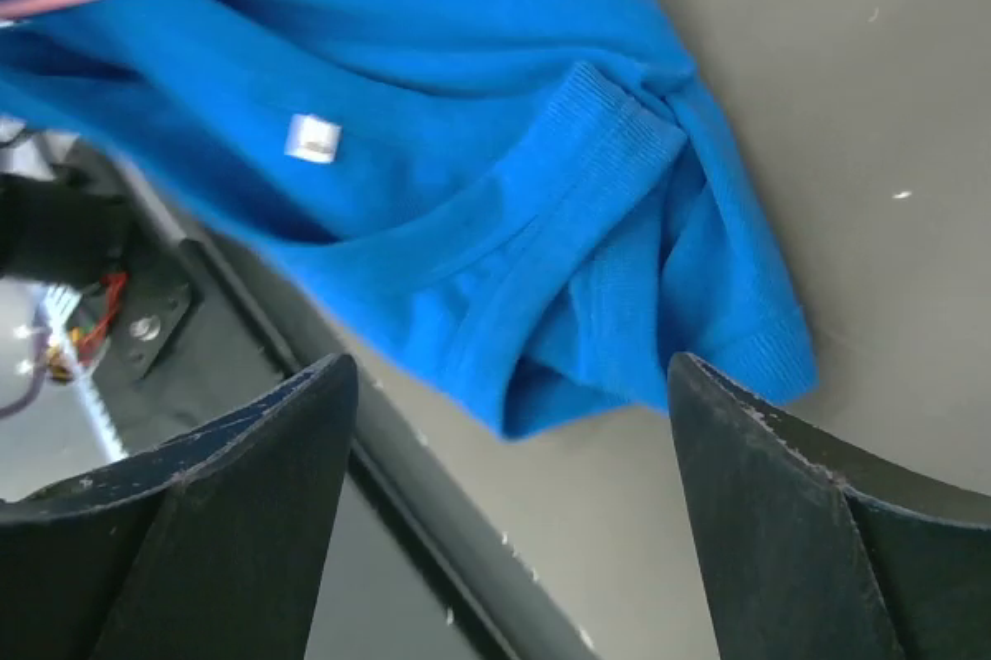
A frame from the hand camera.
Prompt: How far forward of the tool tip is the blue fabric at pixel column 534, row 223, along the tool axis? (in inches) Roughly is fine.
Response: about 3in

Prompt: Is the arm lined up on the blue fabric at pixel column 534, row 223, give or take 2in?
Response: yes

